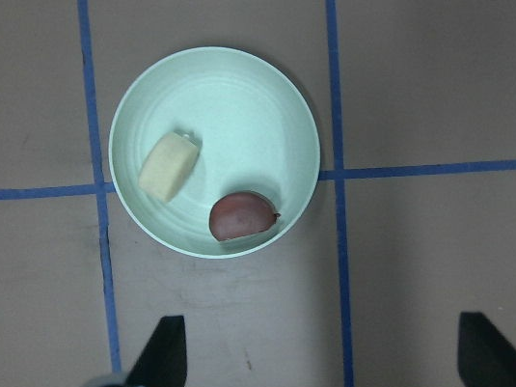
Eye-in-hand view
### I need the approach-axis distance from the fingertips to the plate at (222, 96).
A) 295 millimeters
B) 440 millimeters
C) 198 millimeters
A

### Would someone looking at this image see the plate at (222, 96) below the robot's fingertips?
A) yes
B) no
B

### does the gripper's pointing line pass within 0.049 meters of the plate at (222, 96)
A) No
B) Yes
A

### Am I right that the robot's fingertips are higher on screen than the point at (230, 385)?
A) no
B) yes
B

